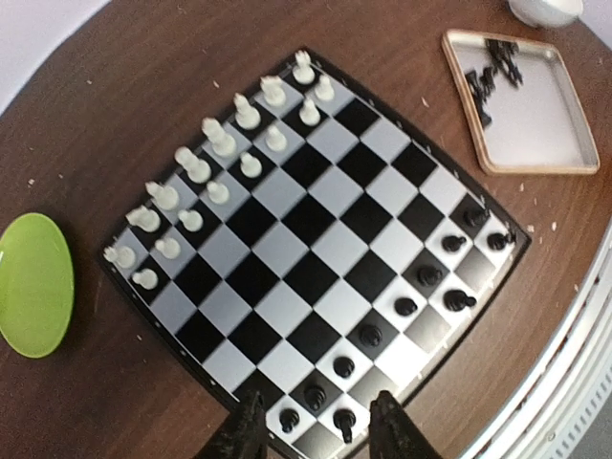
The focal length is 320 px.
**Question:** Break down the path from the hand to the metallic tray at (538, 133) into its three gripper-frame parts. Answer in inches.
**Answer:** right 9.4 inches / up 3.0 inches / forward 9.4 inches

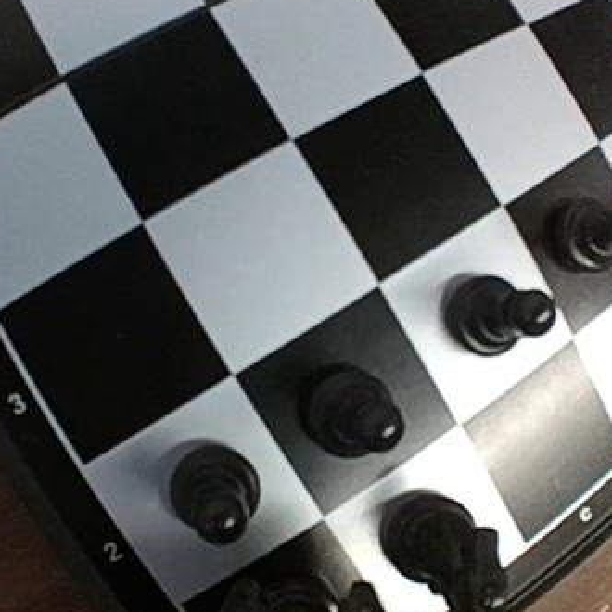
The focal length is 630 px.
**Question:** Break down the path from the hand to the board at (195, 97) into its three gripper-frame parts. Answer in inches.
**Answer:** left 0.8 inches / up 2.9 inches / forward 2.1 inches

